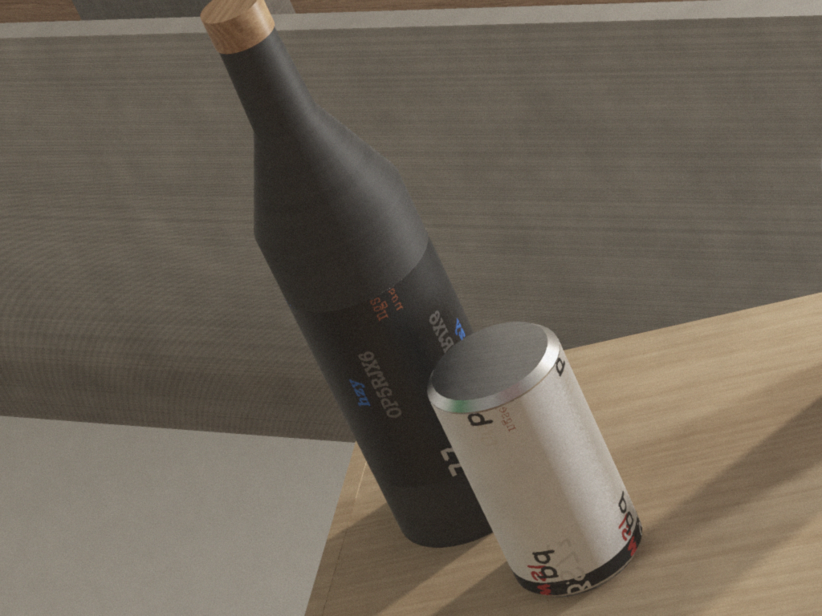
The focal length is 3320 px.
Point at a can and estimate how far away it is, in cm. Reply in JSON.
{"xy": [535, 459], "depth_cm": 153.2}
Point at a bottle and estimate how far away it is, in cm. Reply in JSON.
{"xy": [353, 277], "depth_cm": 156.6}
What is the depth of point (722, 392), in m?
1.669
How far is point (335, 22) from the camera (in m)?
2.258
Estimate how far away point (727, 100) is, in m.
2.095
